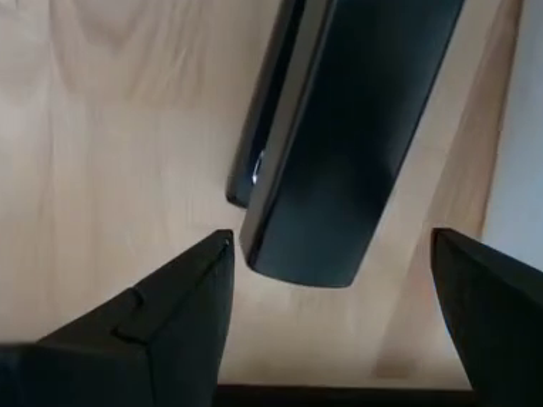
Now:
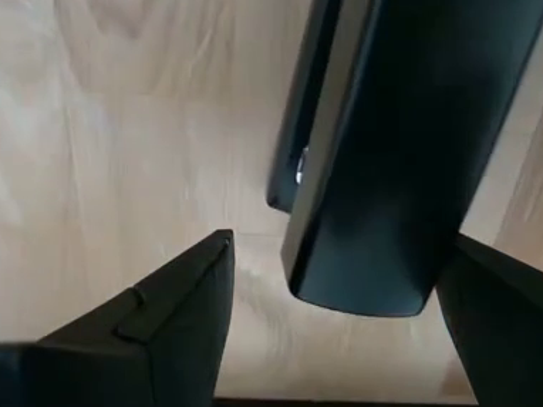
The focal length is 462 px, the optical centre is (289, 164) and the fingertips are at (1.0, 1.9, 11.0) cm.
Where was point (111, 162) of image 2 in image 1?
[88, 159]
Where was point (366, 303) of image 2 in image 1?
[308, 272]
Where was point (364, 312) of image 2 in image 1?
[307, 279]
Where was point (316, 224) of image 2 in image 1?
[272, 206]
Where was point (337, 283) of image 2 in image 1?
[288, 255]
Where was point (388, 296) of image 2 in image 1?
[327, 268]
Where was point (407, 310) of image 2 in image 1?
[340, 282]
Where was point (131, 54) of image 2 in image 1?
[114, 65]
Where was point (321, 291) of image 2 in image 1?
[274, 262]
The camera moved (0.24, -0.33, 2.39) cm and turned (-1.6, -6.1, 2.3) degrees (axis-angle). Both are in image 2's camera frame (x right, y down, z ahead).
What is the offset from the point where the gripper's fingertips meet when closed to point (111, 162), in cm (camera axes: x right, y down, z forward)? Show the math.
Same point in image 1: (88, 159)
Lens distortion: small
Without the rotation = (88, 159) rotated by (1.6, 6.1, -2.3) degrees = (144, 153)
Disparity in x = 144 - 111 = 33 px
Pixels from centre = 144 - 289 = -145 px
Depth = (focal length * move right - pixels from centre * move ahead) / disparity = (462 * 0.24 - (-145) * 2.39) / 33 = (110.88 - (-346.55)) / 33 = 457.43 / 33 = 13.9 cm
Right of the camera = (x - centre x) * depth / focal length = (111 - 289) * 13.9 / 462 = -5.4 cm
Down from the camera = (y - centre y) * depth / focal length = (162 - 164) * 13.9 / 462 = -0.1 cm
From the fingertips = (right, down, depth) - fingertips = (-5.4, -0.1, 13.9) - (1.0, 1.9, 11.0) = (-6.4, -2.0, 2.9) cm
Between the fingers? no
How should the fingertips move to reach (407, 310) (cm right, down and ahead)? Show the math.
Same point in image 1: (340, 282)
Lens distortion: small
Without the rotation = (340, 282) rotated by (1.6, 6.1, -2.3) degrees = (395, 267)
Disparity in y = 267 - 310 = -43 px
Pixels from centre = 267 - 164 = 103 px
Depth = (focal length * move down - pixels from centre * move ahead) / disparity = (462 * (-0.33) - 103 * 2.39) / (-43) = (-152.46 - 246.17) / (-43) = -398.63 / (-43) = 9.3 cm
Right of the camera = (x - centre x) * depth / focal length = (407 - 289) * 9.3 / 462 = 2.4 cm
Down from the camera = (y - centre y) * depth / focal length = (310 - 164) * 9.3 / 462 = 2.9 cm
From the fingertips = (right, down, depth) - fingertips = (2.4, 2.9, 9.3) - (1.0, 1.9, 11.0) = (1.4, 1.0, -1.7) cm
Between the fingers? yes
